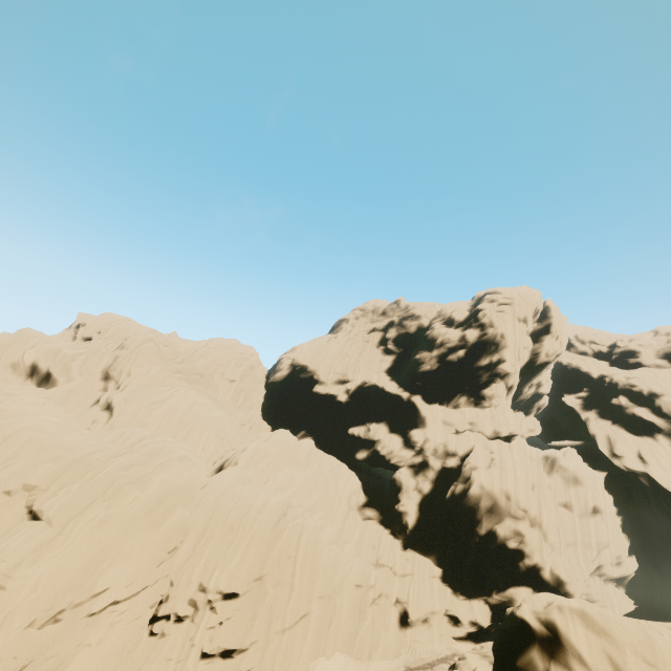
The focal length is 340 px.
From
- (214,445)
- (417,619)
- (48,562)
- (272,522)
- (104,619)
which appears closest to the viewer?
(48,562)

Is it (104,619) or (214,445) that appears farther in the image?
(214,445)

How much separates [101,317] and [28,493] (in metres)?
40.4

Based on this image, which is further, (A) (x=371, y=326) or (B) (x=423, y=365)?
(A) (x=371, y=326)

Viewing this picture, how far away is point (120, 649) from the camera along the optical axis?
54.9 ft

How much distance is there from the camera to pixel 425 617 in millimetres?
28078

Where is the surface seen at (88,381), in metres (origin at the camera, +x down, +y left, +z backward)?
(4.74, 25.67, -34.88)

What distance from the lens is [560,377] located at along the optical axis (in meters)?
56.6

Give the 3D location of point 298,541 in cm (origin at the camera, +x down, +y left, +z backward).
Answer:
(1456, 263, -2370)

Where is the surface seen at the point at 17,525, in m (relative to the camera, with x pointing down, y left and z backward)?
(9.69, 16.20, -17.08)

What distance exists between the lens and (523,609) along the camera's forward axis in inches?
397

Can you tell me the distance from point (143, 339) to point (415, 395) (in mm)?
32812

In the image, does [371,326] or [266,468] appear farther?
[371,326]

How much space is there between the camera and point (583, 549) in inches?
1260

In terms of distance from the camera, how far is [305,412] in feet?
159

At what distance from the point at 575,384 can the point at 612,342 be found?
13465 mm

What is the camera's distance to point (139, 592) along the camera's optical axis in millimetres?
18172

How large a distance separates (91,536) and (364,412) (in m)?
31.6

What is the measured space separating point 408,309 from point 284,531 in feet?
126

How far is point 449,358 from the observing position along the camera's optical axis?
40.8m

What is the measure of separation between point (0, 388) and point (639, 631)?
1627 inches

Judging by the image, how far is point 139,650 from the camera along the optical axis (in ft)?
59.3

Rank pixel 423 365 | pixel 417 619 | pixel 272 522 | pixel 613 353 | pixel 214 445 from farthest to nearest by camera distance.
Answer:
pixel 613 353
pixel 423 365
pixel 214 445
pixel 417 619
pixel 272 522
